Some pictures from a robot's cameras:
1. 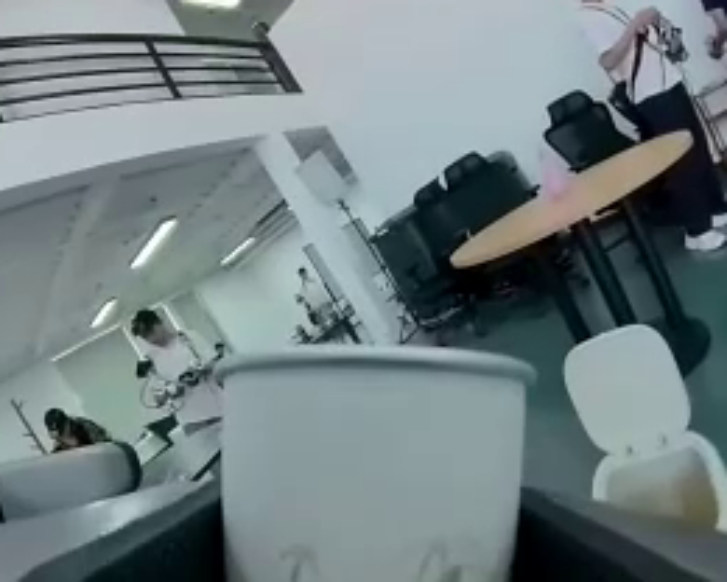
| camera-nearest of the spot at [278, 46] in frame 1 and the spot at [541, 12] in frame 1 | The spot at [541, 12] in frame 1 |
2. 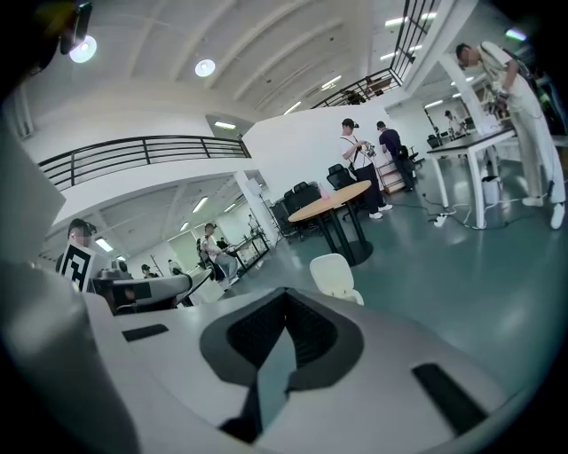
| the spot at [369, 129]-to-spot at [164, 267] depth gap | 9.8 ft |
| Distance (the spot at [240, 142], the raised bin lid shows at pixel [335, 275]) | 16.0 ft |
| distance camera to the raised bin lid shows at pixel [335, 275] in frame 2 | 1.9 ft |
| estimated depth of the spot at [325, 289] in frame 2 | 2.1 ft |
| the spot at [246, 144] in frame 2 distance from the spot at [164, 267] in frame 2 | 22.7 ft |
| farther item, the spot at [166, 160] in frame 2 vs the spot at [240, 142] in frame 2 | The spot at [240, 142] in frame 2 |
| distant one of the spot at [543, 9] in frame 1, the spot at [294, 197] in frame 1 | The spot at [294, 197] in frame 1 |
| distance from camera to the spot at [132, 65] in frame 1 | 10.0 ft |
